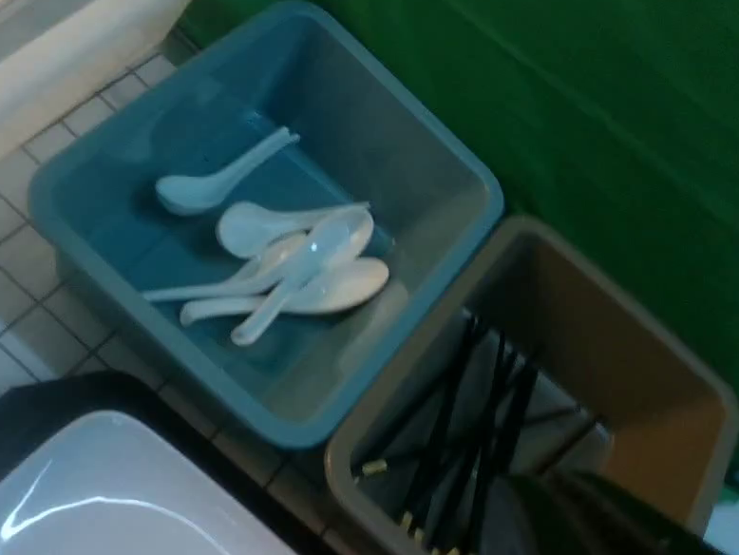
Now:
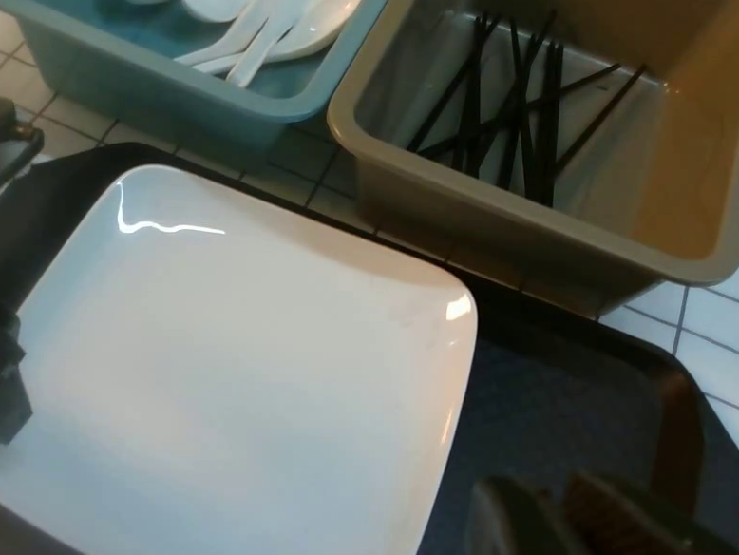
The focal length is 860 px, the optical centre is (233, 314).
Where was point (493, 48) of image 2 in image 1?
[479, 355]
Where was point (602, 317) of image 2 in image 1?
out of view
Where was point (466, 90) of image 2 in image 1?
[444, 395]
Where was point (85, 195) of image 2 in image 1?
[63, 423]
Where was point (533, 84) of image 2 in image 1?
[503, 408]
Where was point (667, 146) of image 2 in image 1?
hidden
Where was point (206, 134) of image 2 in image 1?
[200, 399]
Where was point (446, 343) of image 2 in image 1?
out of view
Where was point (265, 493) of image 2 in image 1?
out of view
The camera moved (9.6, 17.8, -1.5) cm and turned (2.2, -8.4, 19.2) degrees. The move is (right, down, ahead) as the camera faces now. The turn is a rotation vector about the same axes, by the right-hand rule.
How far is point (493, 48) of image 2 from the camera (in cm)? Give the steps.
Same point in image 1: (479, 355)
Lens distortion: small
Corrected for the turn = (479, 355) rotated by (-2.2, 8.4, -19.2) degrees = (626, 281)
Parallax in y = 281 - 48 = 233 px
Pixels from centre = 281 - 314 = -33 px
Depth = (focal length * move down - pixels from centre * move ahead) / parallax = (860 * 17.8 - (-33) * (-1.5)) / 233 = (15308 - 49.5) / 233 = 15258.5 / 233 = 65.5 cm
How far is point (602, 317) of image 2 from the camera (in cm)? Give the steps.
Same point in image 1: out of view, so can't triangulate
Estimated depth ~ 54.5 cm
